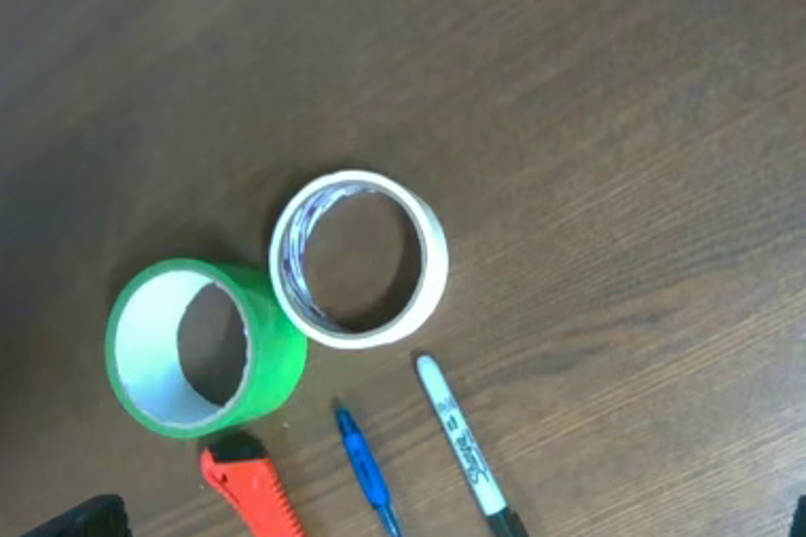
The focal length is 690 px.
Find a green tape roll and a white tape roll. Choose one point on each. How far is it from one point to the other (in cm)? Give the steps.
Green tape roll: at (151, 385), depth: about 36.4 cm
White tape roll: at (343, 184), depth: about 35.7 cm
Offset across the image: about 14.9 cm
Depth offset = 36.4 - 35.7 = 0.7 cm
Distance = sqrt(offset across the image^2 + depth offset^2) = sqrt(14.9^2 + 0.7^2) = 14.9 cm
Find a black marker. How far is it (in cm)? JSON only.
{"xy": [508, 531], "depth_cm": 34.3}
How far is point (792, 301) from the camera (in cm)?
32.2
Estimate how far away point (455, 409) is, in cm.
35.1
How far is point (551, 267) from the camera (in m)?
0.349
